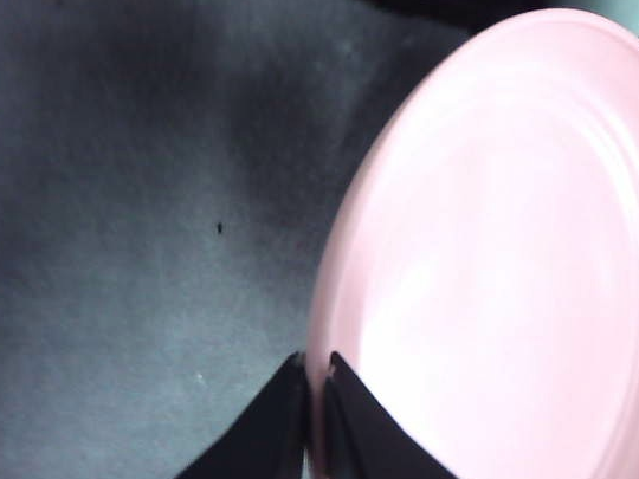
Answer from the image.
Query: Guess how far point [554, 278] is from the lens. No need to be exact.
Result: about 18 centimeters
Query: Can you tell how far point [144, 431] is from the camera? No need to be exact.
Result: about 25 centimeters
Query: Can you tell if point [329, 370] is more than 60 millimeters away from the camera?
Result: yes
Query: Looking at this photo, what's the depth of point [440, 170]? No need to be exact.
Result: about 14 centimeters
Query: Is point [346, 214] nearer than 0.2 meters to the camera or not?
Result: yes
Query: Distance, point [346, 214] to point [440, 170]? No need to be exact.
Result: about 4 centimeters
